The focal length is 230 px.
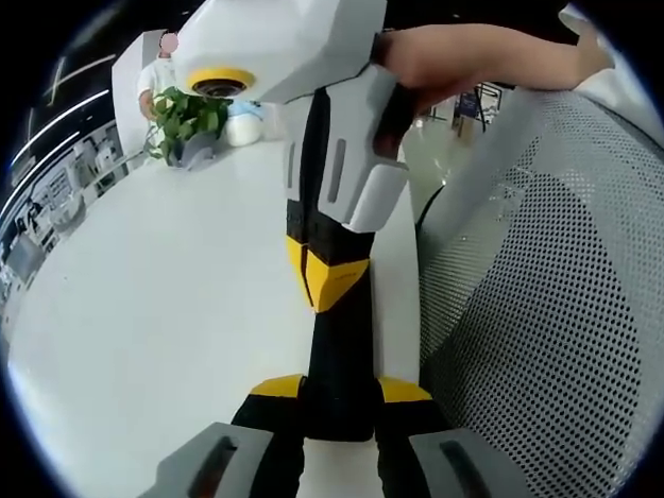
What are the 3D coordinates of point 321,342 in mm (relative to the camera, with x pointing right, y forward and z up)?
(-7, 124, -55)

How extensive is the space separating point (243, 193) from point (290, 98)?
0.786ft

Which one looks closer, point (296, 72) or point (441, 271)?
point (296, 72)

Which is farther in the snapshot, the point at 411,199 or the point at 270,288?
the point at 411,199

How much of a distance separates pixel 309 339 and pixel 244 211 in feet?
0.636

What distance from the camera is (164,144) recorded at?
18.96 inches

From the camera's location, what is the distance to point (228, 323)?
0.156m

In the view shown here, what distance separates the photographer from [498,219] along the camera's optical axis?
0.432 feet

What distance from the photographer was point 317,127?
0.341 feet

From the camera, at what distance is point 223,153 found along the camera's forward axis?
505 millimetres

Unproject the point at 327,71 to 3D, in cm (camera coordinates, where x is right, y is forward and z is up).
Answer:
(-0.2, 6.2, 6.4)

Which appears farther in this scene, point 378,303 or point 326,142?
point 378,303

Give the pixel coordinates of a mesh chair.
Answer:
[563,311]

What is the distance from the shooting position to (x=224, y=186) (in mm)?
340

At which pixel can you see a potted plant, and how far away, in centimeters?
(186,122), 45.1 centimeters

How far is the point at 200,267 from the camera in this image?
202mm

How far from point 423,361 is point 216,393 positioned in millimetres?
148

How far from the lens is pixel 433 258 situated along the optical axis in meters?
0.190

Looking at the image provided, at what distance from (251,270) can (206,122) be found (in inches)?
20.77
